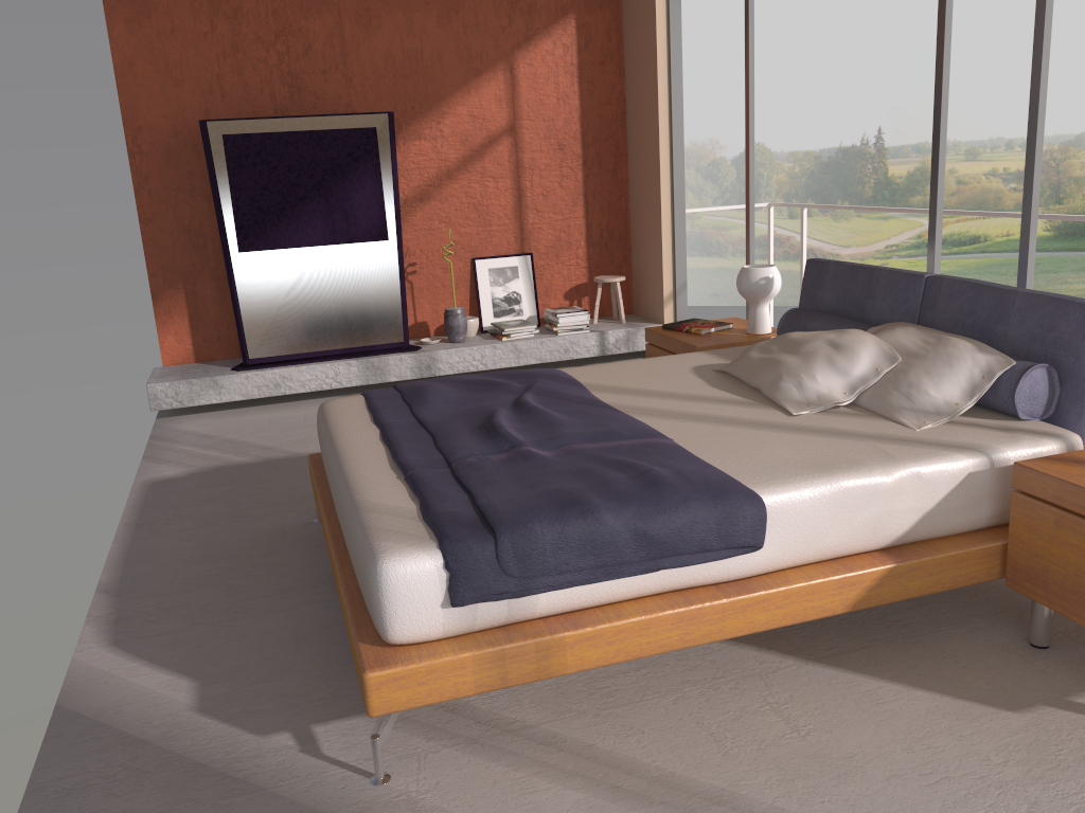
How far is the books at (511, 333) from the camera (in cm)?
678.9
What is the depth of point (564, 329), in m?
6.865
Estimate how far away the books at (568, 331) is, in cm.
687.3
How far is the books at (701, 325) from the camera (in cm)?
501.3
